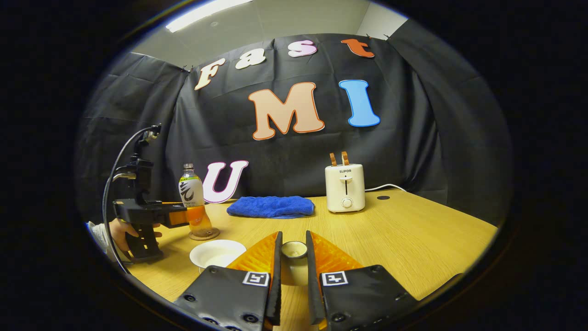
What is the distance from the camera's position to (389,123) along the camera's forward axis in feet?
1.996

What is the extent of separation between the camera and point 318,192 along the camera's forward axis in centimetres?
80.1

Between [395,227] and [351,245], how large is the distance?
136mm

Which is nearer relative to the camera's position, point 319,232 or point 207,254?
point 207,254

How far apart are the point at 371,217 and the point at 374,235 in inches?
4.77

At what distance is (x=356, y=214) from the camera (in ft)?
1.420

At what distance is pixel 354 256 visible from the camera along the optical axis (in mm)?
210

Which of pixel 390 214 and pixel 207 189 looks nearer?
pixel 390 214

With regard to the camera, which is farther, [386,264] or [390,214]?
[390,214]

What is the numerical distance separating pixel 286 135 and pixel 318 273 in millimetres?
791

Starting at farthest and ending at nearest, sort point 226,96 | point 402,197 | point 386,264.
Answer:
point 226,96 → point 402,197 → point 386,264

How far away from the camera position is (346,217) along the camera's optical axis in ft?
1.399

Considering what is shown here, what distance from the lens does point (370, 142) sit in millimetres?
669

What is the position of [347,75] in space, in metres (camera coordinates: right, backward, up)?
(0.310, -0.665, 0.631)

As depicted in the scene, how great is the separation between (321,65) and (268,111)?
0.496m

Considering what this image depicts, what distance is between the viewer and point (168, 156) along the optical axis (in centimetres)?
103.3

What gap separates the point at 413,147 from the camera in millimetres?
554

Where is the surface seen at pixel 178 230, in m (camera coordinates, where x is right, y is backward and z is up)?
(-0.403, -0.345, -0.239)

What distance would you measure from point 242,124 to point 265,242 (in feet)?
2.918

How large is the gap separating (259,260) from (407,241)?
0.296 m

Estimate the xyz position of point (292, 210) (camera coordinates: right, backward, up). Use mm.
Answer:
(-8, -498, -165)

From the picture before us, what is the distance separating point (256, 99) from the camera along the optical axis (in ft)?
2.666

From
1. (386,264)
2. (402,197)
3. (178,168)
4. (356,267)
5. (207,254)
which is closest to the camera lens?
(356,267)
